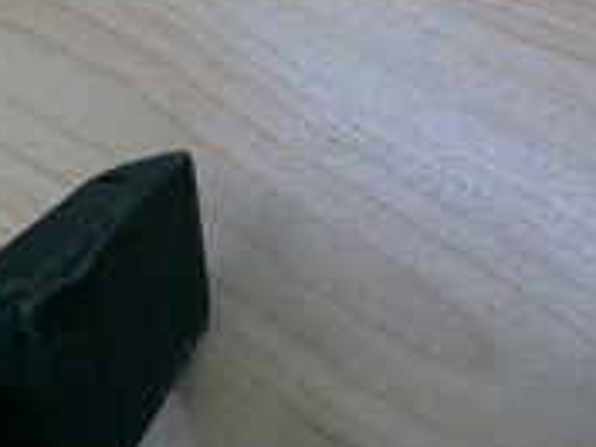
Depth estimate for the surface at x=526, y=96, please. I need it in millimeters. Approximately 109 millimeters.
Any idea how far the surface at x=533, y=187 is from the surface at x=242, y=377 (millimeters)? About 48 millimeters.
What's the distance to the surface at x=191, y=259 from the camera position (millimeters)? Roughly 90 millimeters from the viewpoint.
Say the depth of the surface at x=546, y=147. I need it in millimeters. Around 105 millimeters.
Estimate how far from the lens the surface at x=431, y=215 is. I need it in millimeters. Depth: 105 millimeters.
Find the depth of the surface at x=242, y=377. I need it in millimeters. About 101 millimeters from the camera.
